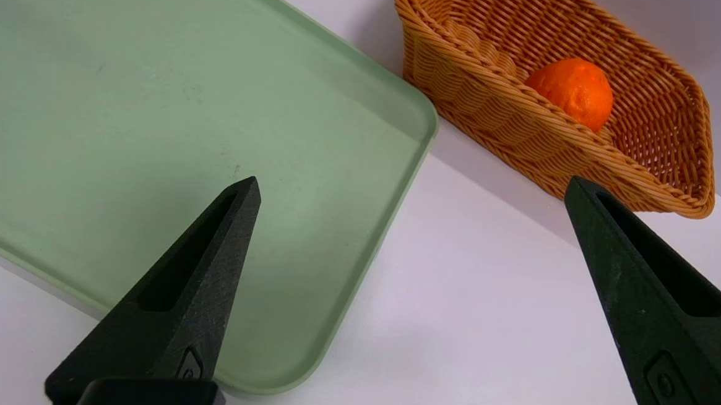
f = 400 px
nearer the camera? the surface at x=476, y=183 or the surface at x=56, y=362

the surface at x=56, y=362

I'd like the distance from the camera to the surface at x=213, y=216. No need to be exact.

102 millimeters

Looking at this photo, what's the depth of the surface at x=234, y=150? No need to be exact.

278 millimeters

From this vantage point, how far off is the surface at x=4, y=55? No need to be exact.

257 millimeters

